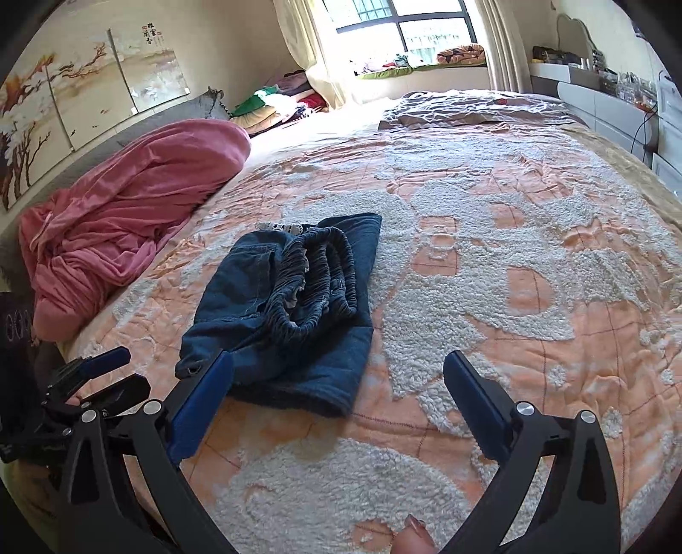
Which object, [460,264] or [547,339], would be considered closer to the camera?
[547,339]

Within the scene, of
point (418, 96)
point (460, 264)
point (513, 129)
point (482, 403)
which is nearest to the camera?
point (482, 403)

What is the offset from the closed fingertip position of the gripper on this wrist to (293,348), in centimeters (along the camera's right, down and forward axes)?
(-3.5, 1.5, 6.2)

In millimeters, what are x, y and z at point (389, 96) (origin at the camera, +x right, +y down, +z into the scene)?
(531, -1910, 2202)

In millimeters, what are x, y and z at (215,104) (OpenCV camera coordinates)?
(-1053, -1500, 1678)

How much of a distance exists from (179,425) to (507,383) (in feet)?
0.607

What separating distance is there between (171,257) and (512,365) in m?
0.633

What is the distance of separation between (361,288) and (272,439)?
14.4 centimetres

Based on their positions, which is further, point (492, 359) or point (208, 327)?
point (208, 327)

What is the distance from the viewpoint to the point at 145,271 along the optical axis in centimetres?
56.5

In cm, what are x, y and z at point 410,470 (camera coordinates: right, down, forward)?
(4.3, 11.5, 12.4)

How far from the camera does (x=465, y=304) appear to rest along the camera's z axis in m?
0.203

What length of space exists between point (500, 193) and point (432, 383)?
28.7 cm

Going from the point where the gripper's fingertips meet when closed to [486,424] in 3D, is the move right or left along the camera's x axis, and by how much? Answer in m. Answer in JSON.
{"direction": "right", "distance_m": 0.047}

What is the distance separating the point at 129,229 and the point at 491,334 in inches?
33.59

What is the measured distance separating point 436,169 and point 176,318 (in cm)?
48.6

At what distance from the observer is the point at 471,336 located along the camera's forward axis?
0.593 ft

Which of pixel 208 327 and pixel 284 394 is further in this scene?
pixel 208 327

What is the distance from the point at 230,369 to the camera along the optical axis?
108 millimetres

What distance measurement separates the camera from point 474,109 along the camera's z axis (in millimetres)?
650

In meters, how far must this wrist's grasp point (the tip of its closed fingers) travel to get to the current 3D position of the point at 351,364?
0.053

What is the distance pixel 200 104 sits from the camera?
1.592m

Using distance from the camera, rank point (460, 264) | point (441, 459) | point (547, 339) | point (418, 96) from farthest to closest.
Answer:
point (418, 96)
point (460, 264)
point (547, 339)
point (441, 459)

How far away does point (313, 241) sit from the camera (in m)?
0.230

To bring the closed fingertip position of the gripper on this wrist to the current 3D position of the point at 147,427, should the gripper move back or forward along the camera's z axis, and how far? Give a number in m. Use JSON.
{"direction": "back", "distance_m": 0.077}

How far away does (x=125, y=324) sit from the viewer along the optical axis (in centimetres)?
36.2

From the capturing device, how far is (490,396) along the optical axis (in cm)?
7.1
